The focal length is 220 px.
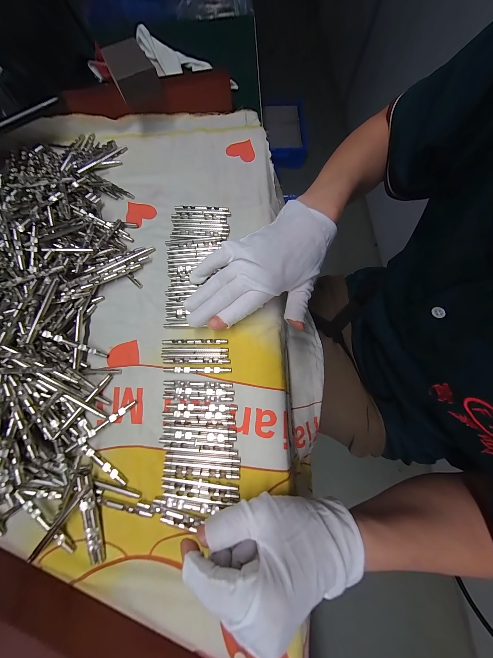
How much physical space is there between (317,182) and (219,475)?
1.019ft

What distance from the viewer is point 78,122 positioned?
298 mm

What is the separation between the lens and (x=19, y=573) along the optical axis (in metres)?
0.174

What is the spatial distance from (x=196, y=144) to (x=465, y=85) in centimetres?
29.0

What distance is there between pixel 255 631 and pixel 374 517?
12.2 centimetres

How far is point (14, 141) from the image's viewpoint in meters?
0.306

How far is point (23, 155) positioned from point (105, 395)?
0.330m

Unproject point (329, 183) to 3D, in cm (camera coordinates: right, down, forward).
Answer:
(8.8, -15.3, 22.8)

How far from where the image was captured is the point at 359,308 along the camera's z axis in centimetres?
34.7

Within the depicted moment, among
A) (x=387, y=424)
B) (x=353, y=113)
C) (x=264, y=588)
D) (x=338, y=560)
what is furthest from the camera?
(x=353, y=113)

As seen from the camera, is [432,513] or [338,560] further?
[432,513]

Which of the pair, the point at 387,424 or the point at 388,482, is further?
the point at 388,482

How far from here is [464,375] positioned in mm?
171

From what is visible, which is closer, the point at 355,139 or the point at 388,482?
the point at 355,139

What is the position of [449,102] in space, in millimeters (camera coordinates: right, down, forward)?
(182, -203, 194)

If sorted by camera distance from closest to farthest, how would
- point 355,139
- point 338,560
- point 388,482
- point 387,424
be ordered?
point 338,560 → point 355,139 → point 387,424 → point 388,482

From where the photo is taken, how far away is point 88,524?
182 millimetres

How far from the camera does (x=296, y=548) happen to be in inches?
5.72

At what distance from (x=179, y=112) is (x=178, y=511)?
487 millimetres

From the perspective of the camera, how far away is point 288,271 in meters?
0.206

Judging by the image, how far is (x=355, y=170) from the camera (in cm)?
23.5

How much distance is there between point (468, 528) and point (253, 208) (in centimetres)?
38.9

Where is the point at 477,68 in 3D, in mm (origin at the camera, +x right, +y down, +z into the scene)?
(190, -214, 178)
